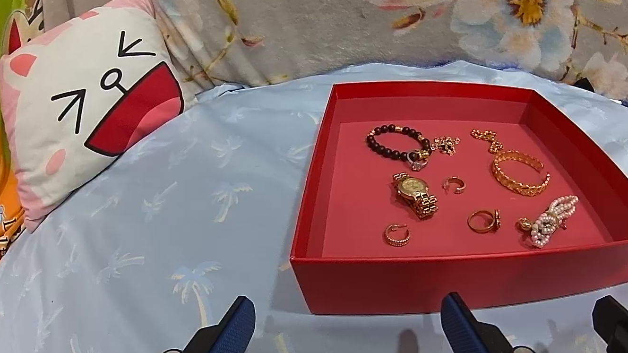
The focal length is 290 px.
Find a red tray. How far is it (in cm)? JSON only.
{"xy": [482, 284], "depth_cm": 12.6}
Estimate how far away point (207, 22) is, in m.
0.377
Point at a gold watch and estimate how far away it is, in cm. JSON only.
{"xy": [415, 194], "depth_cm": 20.1}
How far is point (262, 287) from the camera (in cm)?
16.8
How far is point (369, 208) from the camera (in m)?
0.214
